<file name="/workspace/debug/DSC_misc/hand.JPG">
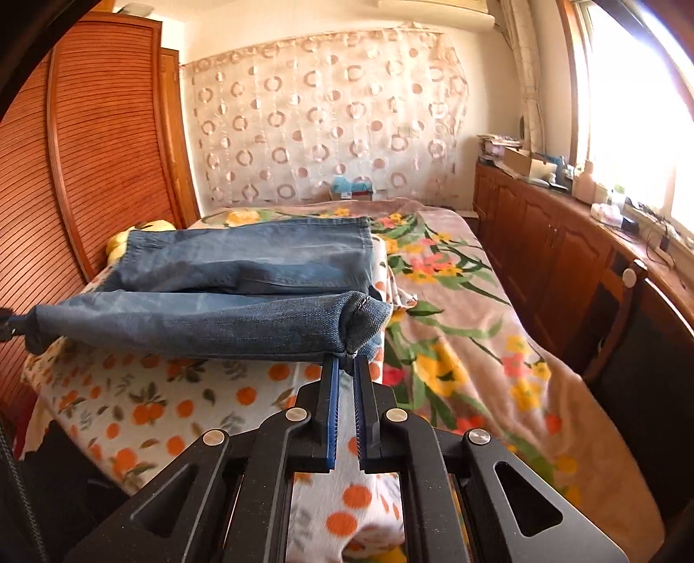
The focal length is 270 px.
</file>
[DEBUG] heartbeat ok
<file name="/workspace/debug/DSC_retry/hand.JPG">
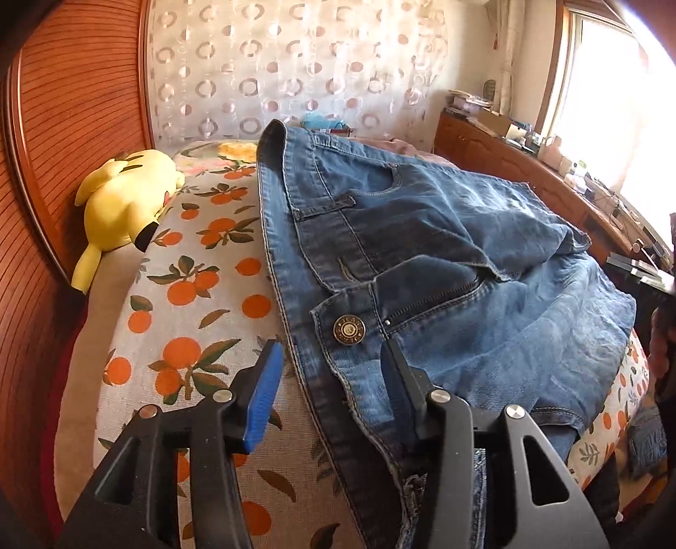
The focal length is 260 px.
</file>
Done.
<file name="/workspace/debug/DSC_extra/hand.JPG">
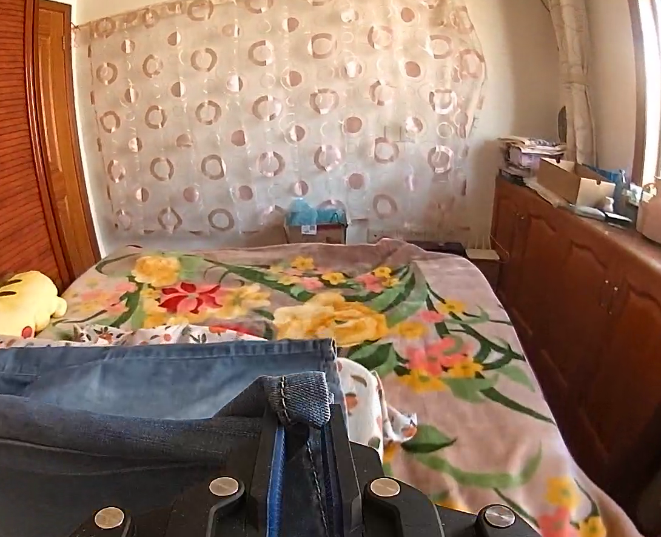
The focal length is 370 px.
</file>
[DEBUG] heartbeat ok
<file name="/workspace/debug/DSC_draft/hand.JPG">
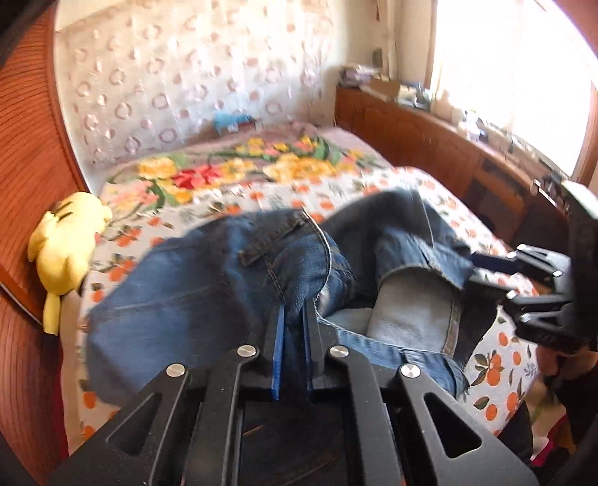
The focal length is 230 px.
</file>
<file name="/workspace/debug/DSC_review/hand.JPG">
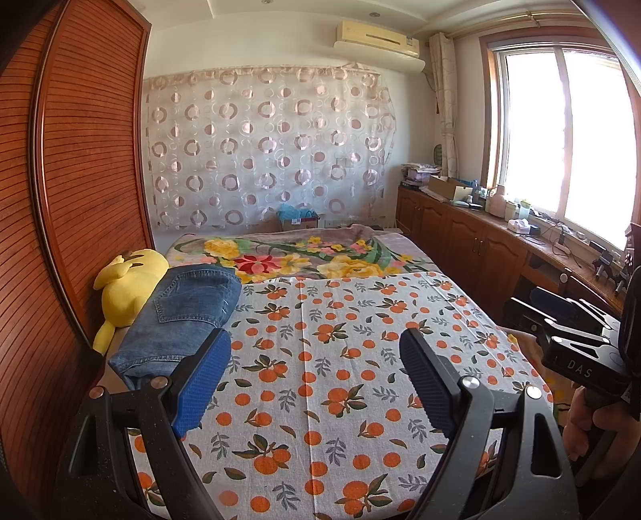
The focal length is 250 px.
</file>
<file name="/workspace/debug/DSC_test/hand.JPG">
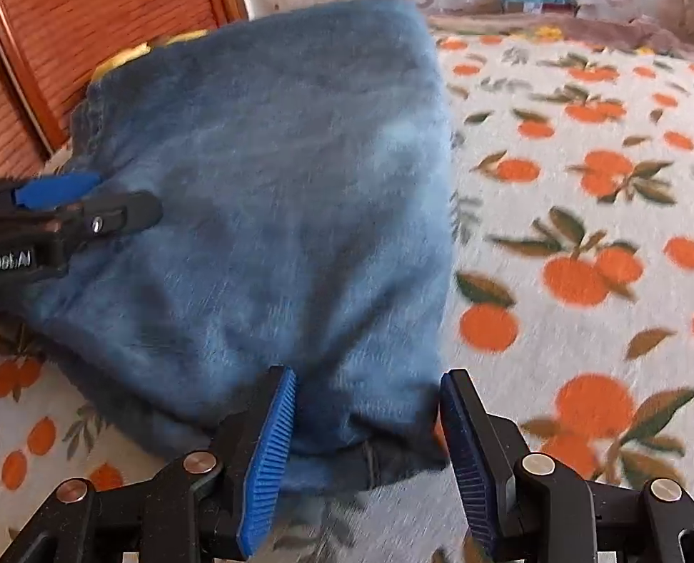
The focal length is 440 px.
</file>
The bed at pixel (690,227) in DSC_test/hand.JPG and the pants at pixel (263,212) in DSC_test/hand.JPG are 0.7 ft apart.
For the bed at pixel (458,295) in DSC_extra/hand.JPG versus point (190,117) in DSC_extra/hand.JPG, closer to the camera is the bed at pixel (458,295) in DSC_extra/hand.JPG.
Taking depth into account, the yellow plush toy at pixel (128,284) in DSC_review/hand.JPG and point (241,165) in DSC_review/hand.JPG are 5.0 ft apart.
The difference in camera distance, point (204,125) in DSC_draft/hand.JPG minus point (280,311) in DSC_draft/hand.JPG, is 4.8 ft.
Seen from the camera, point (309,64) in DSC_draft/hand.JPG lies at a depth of 4.8 ft.
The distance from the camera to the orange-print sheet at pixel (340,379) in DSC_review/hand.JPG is 1.0 ft.
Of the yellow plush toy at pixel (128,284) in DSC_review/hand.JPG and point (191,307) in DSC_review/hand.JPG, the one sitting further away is the yellow plush toy at pixel (128,284) in DSC_review/hand.JPG.
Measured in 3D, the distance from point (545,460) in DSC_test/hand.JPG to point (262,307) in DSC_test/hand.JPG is 0.3 ft.
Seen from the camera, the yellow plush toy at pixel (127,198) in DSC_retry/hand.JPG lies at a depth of 1.3 ft.
